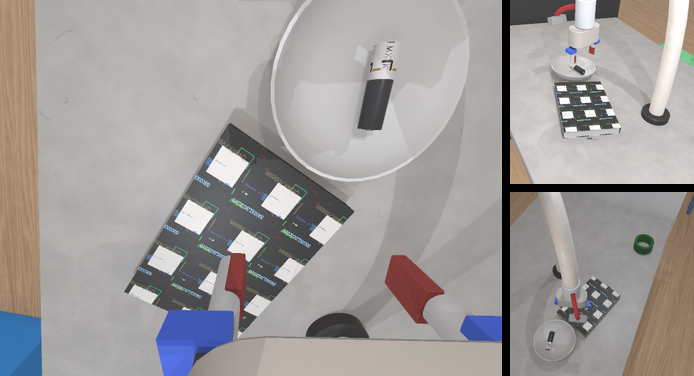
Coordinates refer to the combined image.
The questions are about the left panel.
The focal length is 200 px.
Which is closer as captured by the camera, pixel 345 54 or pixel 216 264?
pixel 345 54

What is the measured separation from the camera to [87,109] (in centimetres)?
20.0

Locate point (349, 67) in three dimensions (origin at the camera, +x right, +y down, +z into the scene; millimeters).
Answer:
(92, -113, 191)

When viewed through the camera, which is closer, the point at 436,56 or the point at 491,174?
the point at 436,56

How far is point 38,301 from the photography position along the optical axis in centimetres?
123.8

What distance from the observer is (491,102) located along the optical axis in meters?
0.21

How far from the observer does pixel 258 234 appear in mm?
226

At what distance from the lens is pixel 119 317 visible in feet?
0.96

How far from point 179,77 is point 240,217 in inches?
5.93

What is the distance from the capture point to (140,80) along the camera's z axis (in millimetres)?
193

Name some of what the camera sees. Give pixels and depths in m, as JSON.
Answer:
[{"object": "bowl", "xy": [338, 75], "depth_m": 0.194}, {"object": "book", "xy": [239, 219], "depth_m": 0.219}, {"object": "battery", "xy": [379, 84], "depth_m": 0.177}]

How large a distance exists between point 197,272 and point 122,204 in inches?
4.59

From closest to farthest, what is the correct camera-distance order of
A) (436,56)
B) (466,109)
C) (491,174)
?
(436,56) → (466,109) → (491,174)

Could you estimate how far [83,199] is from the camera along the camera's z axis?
231 millimetres

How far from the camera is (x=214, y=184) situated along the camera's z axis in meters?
0.20

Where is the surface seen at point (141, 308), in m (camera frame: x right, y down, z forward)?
(-0.154, 0.170, 0.288)

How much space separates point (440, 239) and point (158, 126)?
1.204 feet

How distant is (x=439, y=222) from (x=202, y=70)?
1.070ft
